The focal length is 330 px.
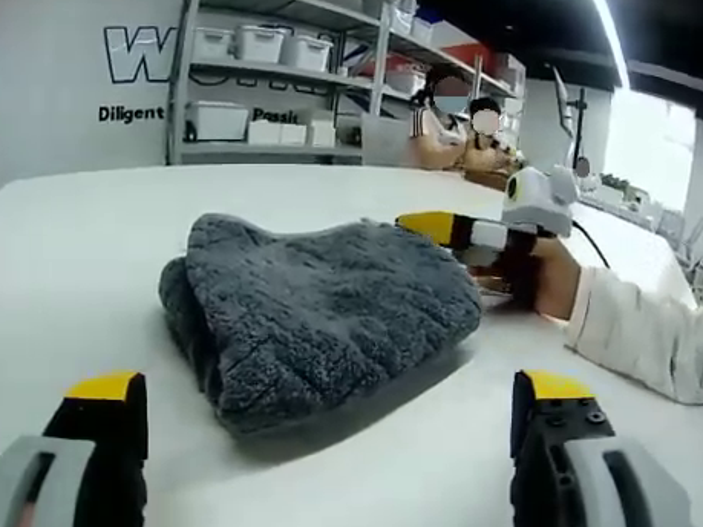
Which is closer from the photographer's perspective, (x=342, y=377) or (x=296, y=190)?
(x=342, y=377)

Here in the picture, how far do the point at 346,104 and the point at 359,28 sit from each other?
0.80 metres

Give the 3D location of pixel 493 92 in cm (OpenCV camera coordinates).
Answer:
(224.9, -254.1, 413.0)

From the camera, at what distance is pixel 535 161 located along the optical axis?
509.8cm

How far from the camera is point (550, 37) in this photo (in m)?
3.23

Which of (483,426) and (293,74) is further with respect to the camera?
(293,74)

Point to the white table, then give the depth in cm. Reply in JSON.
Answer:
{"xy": [60, 265], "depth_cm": 23.7}

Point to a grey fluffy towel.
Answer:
(320, 304)

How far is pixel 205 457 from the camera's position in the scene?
127 millimetres

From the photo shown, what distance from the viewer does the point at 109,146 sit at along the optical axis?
5.927 feet

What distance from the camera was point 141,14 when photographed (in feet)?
4.85

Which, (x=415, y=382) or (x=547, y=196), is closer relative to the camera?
(x=415, y=382)

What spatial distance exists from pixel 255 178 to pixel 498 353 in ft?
2.22

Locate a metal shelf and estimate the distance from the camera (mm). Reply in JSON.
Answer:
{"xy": [274, 66], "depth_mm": 1775}

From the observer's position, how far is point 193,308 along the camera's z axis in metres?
0.18

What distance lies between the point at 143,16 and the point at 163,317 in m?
2.65

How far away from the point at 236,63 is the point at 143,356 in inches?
79.51

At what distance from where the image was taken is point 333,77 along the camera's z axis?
6.824ft

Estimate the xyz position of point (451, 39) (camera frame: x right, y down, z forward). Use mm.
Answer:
(1486, -3101, 3618)

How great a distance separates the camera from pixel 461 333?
19.9 centimetres
